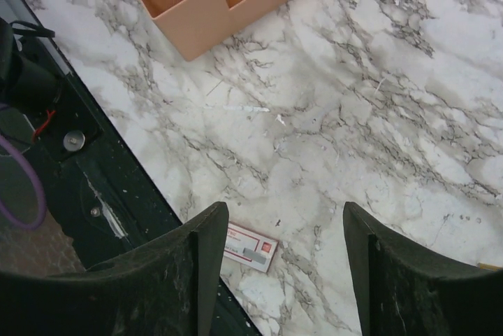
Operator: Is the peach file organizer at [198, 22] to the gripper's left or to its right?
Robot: Left, that's it.
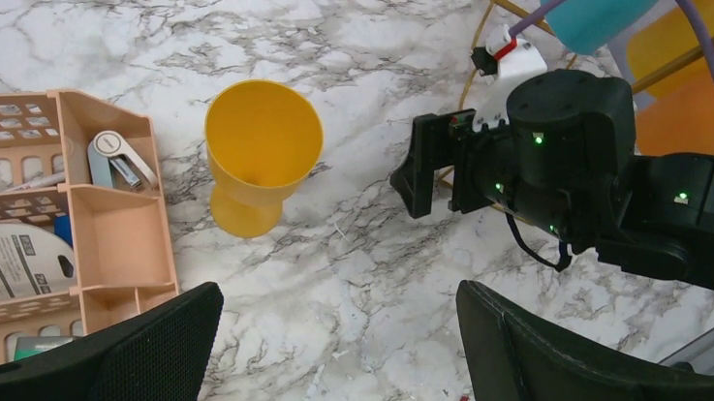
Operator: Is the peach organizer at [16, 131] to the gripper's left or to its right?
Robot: Left, that's it.
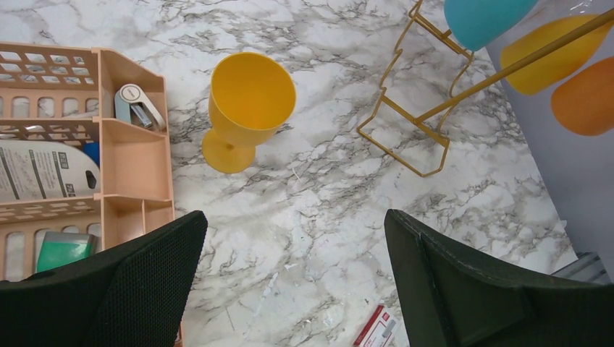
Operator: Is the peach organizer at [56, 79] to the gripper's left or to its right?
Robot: Left, that's it.
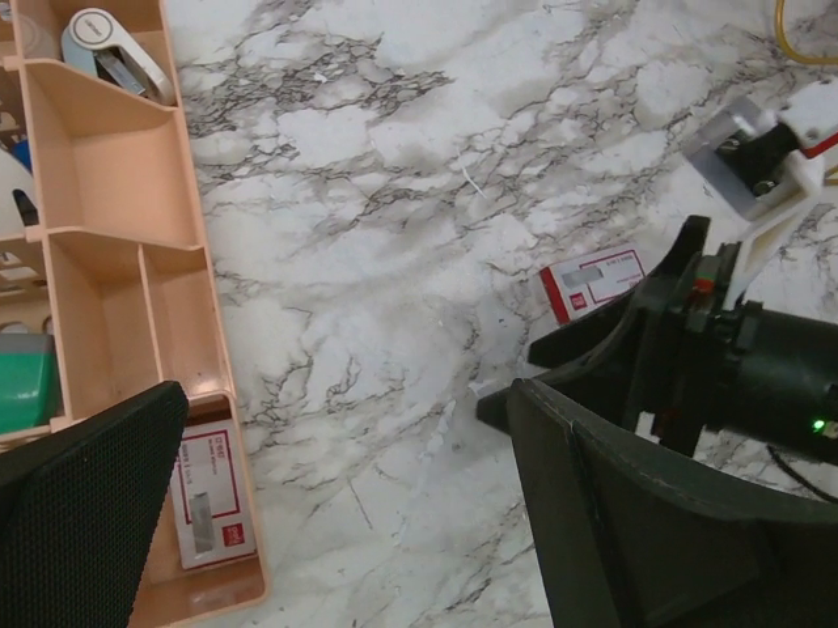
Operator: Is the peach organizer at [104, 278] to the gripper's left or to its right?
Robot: Left, that's it.
